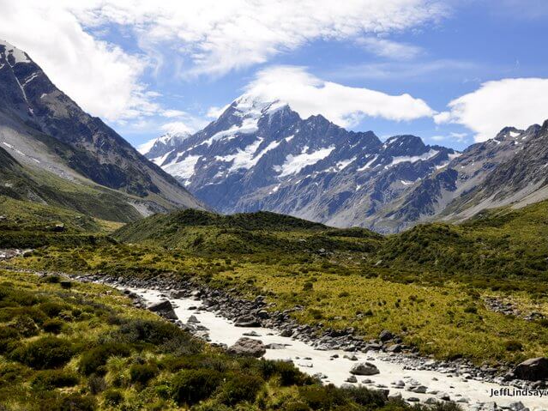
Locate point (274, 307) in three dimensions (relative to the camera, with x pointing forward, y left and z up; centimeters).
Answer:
(4602, 0, -1126)

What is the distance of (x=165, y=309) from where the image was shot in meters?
40.8

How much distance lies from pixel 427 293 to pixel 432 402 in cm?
2754

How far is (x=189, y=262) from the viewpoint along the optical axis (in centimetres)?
7679

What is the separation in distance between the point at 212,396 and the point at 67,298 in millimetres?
20019

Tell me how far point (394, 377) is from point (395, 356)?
485cm

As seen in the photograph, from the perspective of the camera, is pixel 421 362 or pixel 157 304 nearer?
pixel 421 362

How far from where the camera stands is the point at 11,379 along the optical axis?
18870 millimetres

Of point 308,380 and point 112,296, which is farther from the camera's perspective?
point 112,296

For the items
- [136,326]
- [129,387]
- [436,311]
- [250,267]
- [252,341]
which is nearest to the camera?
[129,387]

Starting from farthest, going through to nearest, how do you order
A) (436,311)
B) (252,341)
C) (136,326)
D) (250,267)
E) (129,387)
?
(250,267) → (436,311) → (252,341) → (136,326) → (129,387)

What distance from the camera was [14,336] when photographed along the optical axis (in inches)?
893

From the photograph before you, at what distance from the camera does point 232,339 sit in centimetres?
3477

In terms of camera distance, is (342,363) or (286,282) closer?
(342,363)

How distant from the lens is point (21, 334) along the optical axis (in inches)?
913

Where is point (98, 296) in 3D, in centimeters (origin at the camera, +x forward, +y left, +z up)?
(4107, 1725, -896)

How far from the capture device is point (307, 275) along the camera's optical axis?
6359 centimetres

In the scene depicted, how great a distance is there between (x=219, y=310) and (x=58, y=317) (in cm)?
2358

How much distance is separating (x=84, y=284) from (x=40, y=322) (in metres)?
26.6

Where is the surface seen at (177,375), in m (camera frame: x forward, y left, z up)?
(18.91, 4.34, -7.69)

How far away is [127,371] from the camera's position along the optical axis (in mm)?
19688

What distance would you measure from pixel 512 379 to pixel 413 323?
10.4 m

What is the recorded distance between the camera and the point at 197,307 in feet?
160
